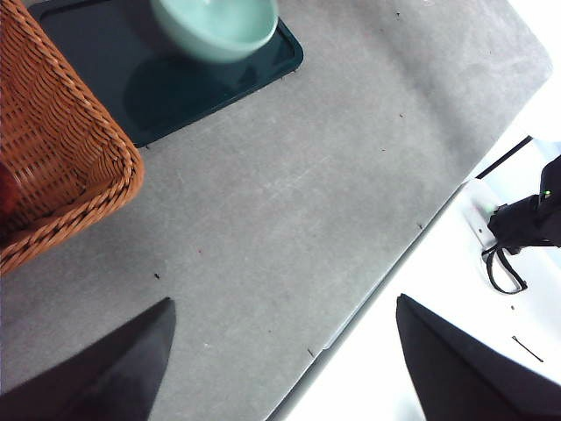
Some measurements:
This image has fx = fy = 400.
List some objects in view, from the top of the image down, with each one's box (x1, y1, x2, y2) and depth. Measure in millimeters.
1. brown wicker basket: [0, 0, 144, 275], 329 mm
2. light green bowl: [151, 0, 278, 63], 429 mm
3. dark green tray: [30, 0, 303, 147], 395 mm
4. red object: [0, 161, 19, 224], 270 mm

